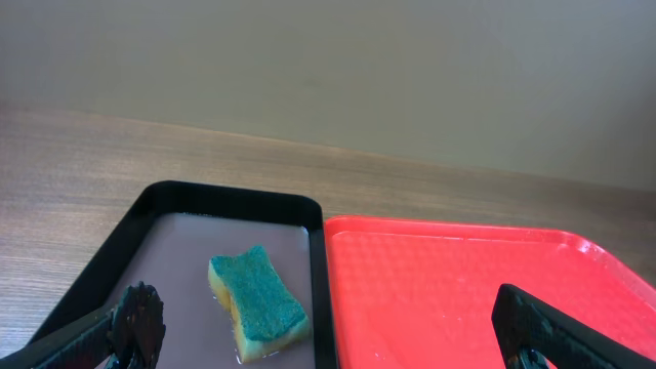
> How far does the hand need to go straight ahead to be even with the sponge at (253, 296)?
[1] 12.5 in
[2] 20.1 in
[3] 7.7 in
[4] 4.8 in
4
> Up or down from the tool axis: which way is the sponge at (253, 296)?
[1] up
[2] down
2
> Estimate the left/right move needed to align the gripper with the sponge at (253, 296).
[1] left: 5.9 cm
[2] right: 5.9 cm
1
